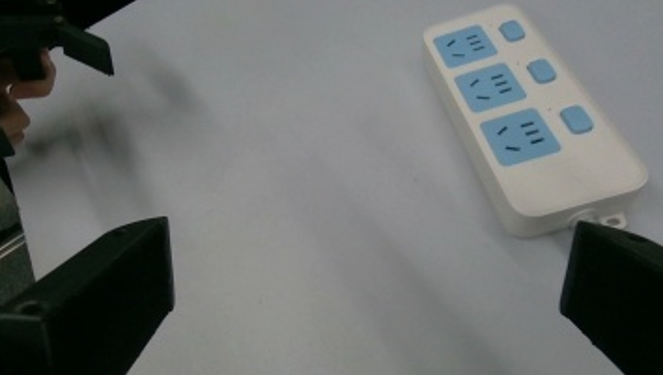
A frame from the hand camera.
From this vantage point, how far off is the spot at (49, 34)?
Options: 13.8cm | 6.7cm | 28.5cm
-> 28.5cm
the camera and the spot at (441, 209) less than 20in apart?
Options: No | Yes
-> Yes
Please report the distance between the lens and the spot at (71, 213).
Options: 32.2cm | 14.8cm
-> 32.2cm
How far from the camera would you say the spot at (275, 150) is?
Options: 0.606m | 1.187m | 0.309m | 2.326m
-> 0.309m
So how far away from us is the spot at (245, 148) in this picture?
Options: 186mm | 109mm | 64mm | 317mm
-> 317mm
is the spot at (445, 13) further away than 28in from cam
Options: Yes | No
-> No
